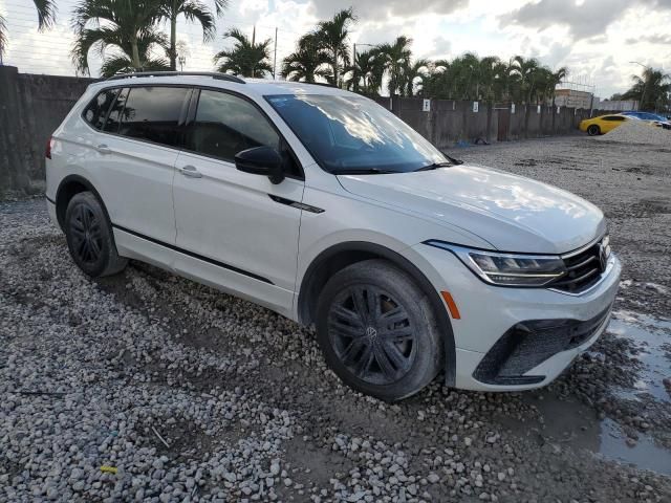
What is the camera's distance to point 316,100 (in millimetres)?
3893

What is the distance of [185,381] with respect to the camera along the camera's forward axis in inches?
133

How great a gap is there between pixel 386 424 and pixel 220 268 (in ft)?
5.04

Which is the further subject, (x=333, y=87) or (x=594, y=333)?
(x=333, y=87)

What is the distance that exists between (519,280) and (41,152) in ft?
29.7

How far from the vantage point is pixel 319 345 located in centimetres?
356

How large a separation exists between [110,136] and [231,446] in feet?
9.64

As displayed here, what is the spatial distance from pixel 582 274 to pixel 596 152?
22.1 meters

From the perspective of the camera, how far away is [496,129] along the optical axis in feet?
94.2

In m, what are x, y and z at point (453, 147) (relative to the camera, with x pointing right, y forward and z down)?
(5.13, 23.58, -4.54)

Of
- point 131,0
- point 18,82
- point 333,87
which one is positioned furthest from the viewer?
point 131,0

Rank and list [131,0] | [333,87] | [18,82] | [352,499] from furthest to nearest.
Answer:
[131,0], [18,82], [333,87], [352,499]

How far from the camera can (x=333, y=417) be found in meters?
3.04

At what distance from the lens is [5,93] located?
28.0 ft

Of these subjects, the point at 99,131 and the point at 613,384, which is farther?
the point at 99,131

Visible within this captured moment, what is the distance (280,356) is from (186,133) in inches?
68.8

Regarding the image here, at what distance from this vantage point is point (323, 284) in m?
3.35

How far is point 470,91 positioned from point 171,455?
3975cm

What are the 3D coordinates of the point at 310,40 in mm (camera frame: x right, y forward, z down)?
(-967, 21266, -8288)

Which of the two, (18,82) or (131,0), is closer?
(18,82)

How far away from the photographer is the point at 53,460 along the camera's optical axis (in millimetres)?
2596

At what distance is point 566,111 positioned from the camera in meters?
39.9

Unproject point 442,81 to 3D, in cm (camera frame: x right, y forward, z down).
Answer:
(684, 3450, -1084)
